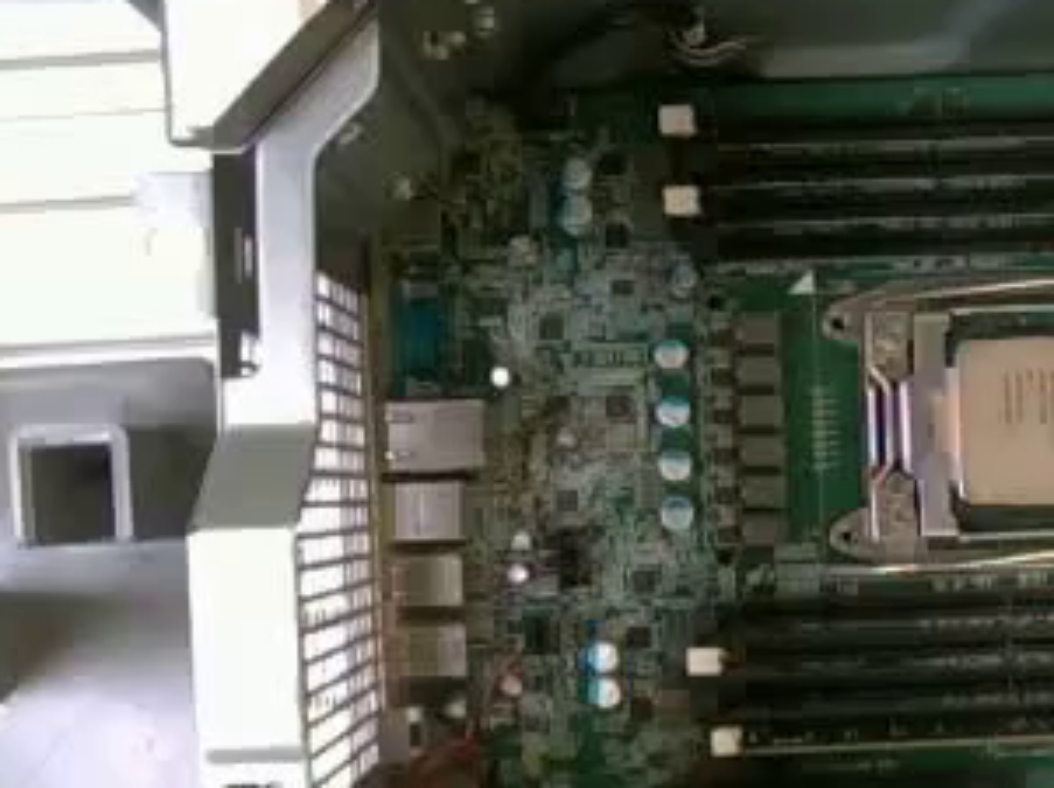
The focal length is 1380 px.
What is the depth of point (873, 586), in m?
0.361
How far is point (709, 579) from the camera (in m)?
0.362
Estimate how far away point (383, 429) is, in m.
0.332
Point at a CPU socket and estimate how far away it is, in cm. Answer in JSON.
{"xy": [1027, 394], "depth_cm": 35.4}
